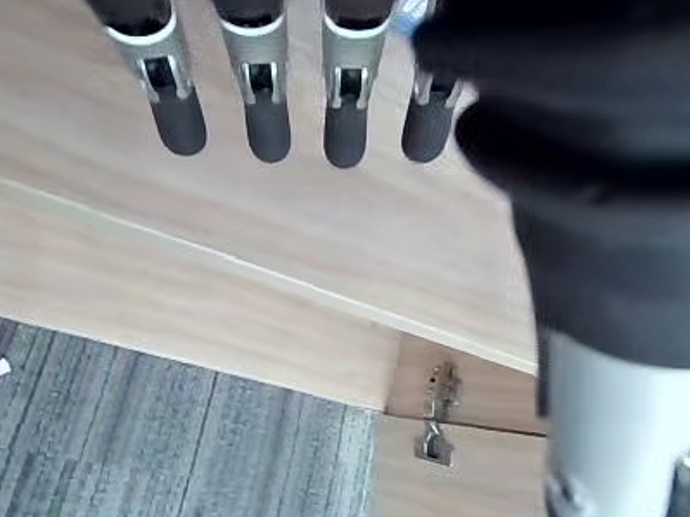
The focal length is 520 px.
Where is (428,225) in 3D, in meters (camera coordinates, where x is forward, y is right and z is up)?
(0.202, 0.032, 0.013)

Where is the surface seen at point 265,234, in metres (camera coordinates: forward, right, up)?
(0.169, -0.026, 0.008)

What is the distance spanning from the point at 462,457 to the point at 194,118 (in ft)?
1.582

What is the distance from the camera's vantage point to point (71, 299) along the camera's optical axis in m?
0.499

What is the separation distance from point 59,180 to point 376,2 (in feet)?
0.312

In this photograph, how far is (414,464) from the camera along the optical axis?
0.589 m

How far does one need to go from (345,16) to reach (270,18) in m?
0.018

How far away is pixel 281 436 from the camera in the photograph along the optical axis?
645mm

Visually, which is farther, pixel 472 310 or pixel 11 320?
pixel 11 320

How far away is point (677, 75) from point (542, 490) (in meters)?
0.483

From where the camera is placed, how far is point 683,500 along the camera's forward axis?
0.213 ft

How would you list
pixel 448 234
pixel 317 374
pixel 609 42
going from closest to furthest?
pixel 609 42 → pixel 448 234 → pixel 317 374

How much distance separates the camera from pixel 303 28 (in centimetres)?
18.9

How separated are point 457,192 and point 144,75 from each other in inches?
5.18

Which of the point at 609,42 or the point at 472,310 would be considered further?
the point at 472,310

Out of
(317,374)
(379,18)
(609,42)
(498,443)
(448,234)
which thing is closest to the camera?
(609,42)

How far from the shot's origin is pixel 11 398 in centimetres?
51.1

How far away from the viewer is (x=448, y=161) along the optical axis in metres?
0.212

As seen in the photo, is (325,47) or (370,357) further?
(370,357)

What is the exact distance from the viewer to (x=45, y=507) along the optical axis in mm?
511

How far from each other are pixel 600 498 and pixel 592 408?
0.055ft

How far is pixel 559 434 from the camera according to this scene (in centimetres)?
7.0

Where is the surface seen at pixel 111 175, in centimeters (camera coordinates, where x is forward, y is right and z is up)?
(14.7, -6.6, 2.4)
